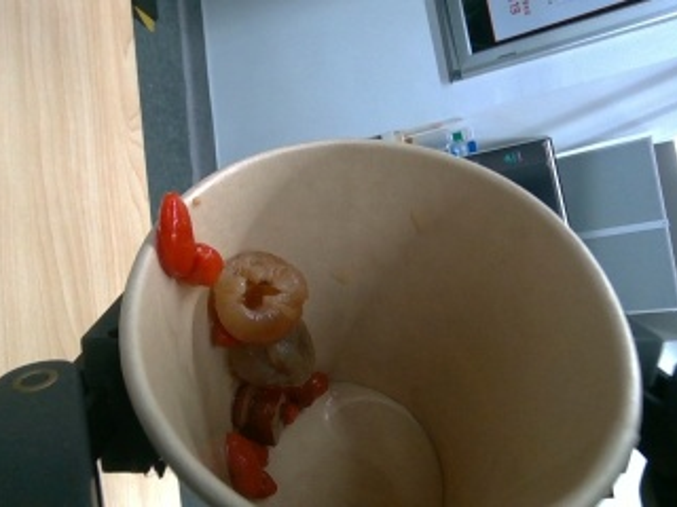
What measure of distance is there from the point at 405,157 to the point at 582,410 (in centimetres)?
5.5

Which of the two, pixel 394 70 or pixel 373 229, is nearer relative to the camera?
pixel 373 229

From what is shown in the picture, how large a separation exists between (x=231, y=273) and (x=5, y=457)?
1.99 inches

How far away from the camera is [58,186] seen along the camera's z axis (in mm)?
362

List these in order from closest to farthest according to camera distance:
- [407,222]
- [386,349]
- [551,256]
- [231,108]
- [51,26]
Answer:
[551,256], [407,222], [386,349], [51,26], [231,108]

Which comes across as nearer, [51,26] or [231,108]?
[51,26]

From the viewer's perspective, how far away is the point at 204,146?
162.4cm

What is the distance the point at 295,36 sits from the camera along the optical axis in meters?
1.54

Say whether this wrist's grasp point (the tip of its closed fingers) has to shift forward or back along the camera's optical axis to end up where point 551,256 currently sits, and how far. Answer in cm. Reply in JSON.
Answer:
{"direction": "back", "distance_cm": 2.7}

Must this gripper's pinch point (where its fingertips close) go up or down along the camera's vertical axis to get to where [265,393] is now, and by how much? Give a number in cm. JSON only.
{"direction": "down", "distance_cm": 2.7}

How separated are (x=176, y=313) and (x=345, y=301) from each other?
55mm

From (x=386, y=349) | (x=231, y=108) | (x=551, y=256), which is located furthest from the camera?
(x=231, y=108)

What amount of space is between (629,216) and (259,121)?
1.47 metres

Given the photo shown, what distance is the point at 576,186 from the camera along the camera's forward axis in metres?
1.92

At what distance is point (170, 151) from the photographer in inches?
58.05

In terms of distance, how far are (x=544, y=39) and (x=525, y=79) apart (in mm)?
112

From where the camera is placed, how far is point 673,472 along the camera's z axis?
0.214 feet

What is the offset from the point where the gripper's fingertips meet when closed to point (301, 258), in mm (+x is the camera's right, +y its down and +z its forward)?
(-10, -5, 1)

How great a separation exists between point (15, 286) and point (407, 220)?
32.3 centimetres

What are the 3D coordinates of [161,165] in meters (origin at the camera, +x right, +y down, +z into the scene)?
(-0.561, -0.279, 1.422)

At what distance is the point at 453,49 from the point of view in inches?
54.11

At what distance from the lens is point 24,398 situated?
0.06 metres

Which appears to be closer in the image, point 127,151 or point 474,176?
point 474,176

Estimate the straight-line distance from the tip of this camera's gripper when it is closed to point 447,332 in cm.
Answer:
2.8

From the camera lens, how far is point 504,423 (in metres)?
0.09

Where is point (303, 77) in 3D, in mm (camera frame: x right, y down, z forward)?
(-119, -592, 1533)

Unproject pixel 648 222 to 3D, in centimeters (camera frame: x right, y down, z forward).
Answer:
(119.2, -11.9, 184.7)
